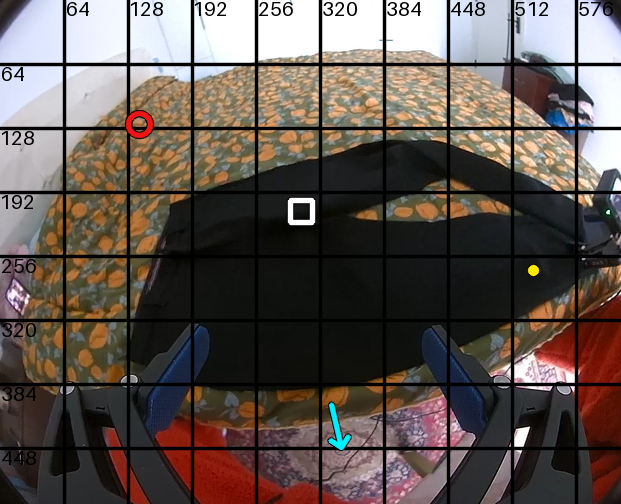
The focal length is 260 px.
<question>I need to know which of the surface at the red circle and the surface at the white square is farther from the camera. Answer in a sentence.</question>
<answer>The surface at the red circle is further.</answer>
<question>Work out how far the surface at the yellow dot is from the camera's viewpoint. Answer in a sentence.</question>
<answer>I'd estimate 0.250 m.</answer>
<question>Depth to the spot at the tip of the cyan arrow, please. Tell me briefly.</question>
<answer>Estimated at 0.541 m.</answer>
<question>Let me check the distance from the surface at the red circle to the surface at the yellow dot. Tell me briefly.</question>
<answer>Roughly 1.283 m.</answer>
